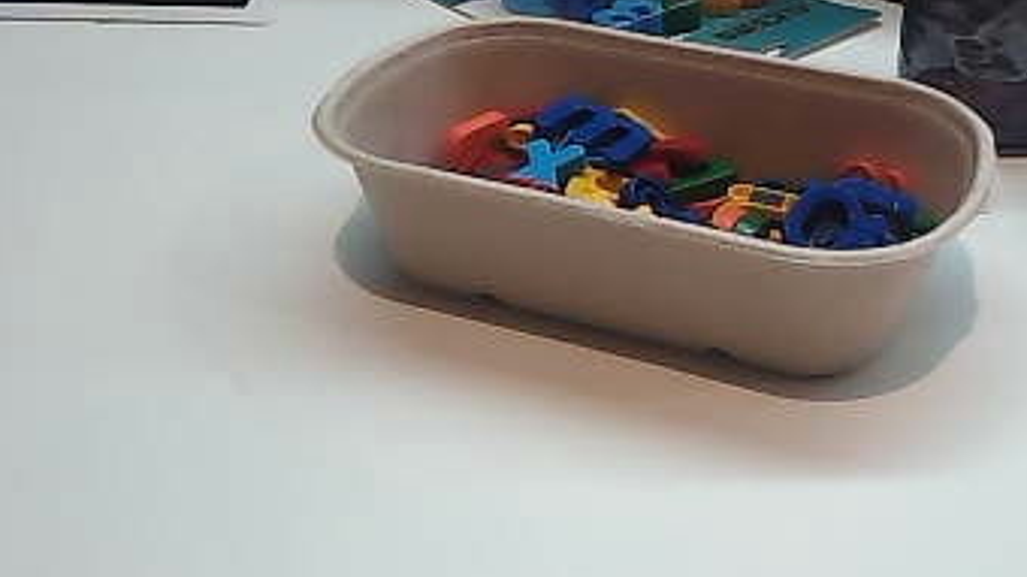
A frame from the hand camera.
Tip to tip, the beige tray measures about 16.9 cm.
